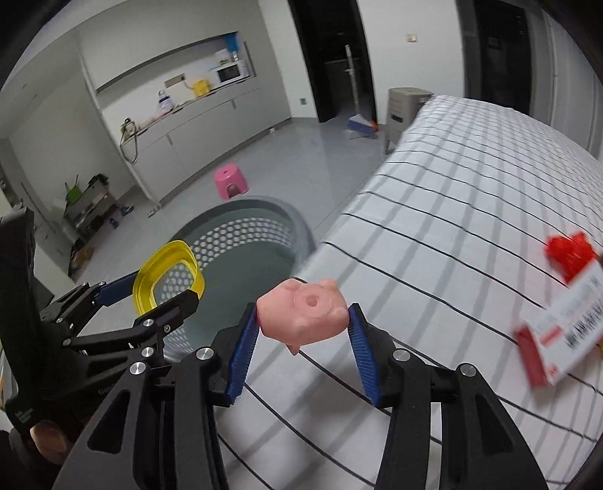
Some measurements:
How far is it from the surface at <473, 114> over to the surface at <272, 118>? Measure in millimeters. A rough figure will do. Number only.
2708

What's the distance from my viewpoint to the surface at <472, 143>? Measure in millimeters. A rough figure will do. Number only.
310

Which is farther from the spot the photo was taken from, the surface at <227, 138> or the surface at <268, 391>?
surface at <227, 138>

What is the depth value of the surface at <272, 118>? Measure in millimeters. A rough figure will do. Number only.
2585

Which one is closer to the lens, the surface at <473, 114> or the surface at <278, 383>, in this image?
surface at <278, 383>

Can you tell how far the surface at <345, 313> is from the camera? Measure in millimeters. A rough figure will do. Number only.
105

